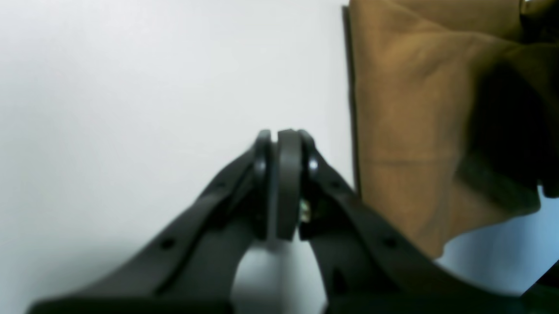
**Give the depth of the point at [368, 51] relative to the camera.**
Roughly 146 mm.

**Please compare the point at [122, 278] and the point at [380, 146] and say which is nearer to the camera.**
The point at [122, 278].

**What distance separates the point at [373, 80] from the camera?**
Roughly 147 mm.

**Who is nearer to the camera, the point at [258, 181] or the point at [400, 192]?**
The point at [258, 181].

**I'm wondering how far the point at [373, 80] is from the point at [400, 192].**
Roughly 68 mm.

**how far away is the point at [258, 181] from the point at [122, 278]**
Roughly 50 mm.

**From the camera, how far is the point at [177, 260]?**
Roughly 58 mm.

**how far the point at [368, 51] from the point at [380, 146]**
Roughly 53 mm.

